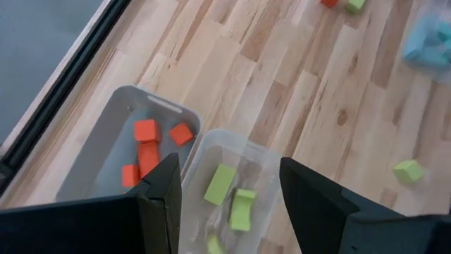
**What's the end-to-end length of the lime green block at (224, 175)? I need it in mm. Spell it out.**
Sixty-four millimetres

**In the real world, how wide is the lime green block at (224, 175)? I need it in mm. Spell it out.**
Thirty-one millimetres

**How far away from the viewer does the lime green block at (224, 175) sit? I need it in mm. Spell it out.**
Three hundred seventy-seven millimetres

